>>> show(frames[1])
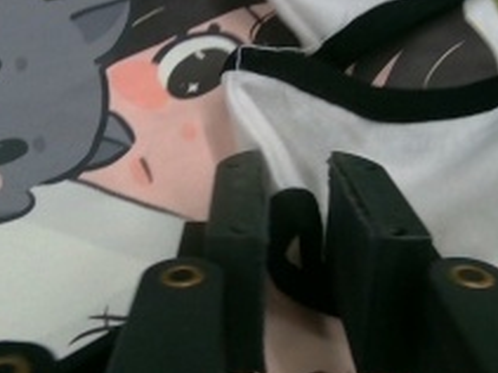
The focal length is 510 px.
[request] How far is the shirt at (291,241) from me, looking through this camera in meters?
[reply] 0.093 meters.
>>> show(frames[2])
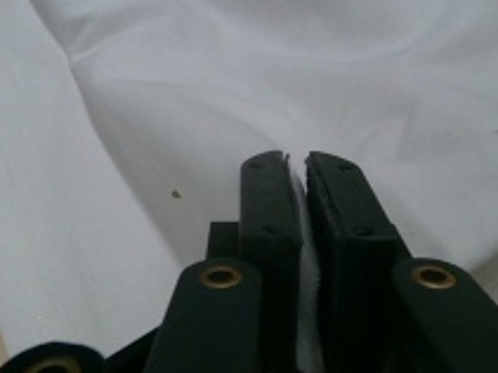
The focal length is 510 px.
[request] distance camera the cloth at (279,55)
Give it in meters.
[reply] 0.189 meters.
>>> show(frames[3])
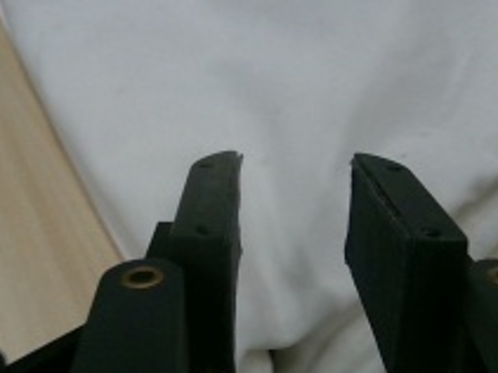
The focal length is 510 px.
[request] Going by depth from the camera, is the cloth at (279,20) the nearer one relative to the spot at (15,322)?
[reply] No.
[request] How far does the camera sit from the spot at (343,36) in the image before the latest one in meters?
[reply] 0.183 meters.
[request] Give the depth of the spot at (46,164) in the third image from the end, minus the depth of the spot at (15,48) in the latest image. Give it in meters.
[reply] -0.103 meters.
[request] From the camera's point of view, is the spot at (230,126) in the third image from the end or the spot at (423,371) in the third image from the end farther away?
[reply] The spot at (230,126) in the third image from the end.
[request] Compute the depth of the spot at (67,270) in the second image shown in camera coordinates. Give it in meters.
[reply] 0.162 meters.
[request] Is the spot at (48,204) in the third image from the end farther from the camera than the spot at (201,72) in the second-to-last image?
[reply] No.
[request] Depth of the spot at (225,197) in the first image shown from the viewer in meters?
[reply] 0.081 meters.
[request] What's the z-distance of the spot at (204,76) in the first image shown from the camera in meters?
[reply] 0.129 meters.
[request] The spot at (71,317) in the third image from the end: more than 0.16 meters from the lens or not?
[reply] No.
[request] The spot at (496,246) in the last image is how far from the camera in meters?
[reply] 0.146 meters.
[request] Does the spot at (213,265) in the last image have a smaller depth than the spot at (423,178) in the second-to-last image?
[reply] Yes.
